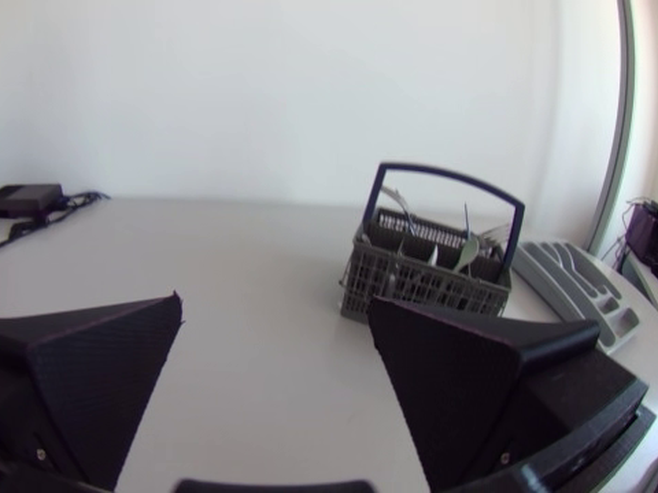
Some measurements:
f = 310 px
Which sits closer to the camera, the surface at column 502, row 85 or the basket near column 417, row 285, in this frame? The basket near column 417, row 285
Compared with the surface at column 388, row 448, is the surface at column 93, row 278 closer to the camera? No
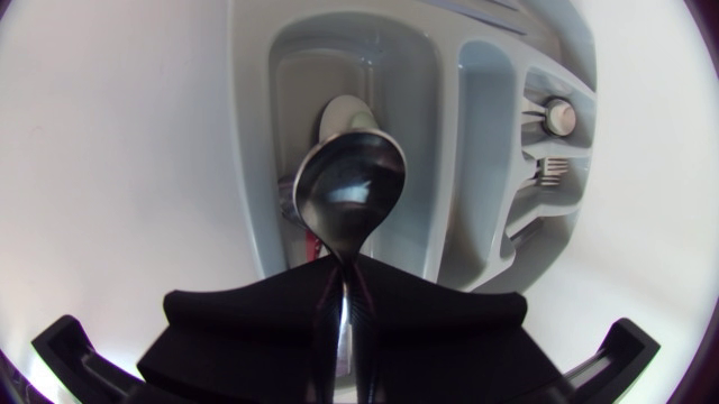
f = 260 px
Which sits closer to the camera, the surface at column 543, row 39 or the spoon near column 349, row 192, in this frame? The spoon near column 349, row 192
